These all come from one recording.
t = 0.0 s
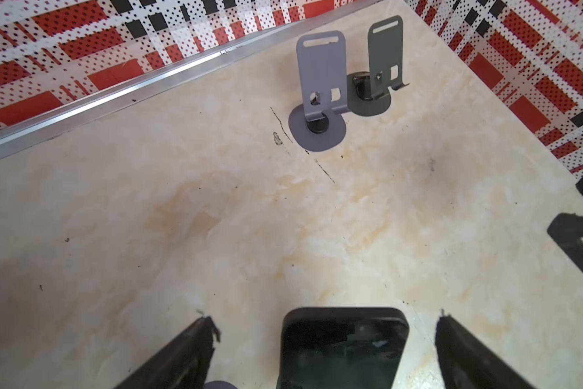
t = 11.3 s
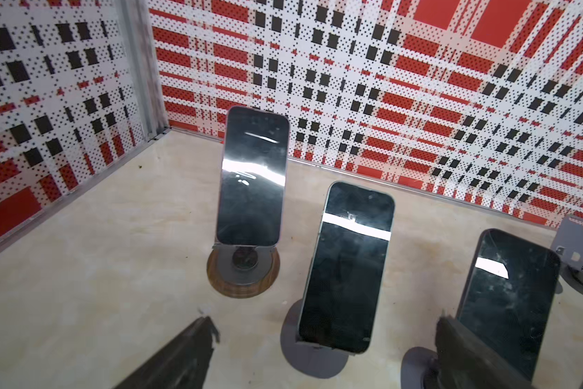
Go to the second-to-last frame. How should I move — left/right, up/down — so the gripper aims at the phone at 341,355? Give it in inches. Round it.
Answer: 0 inches to the right and 2 inches down, roughly.
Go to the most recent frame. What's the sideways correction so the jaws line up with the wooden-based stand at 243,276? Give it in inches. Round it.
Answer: 4 inches to the left, roughly.
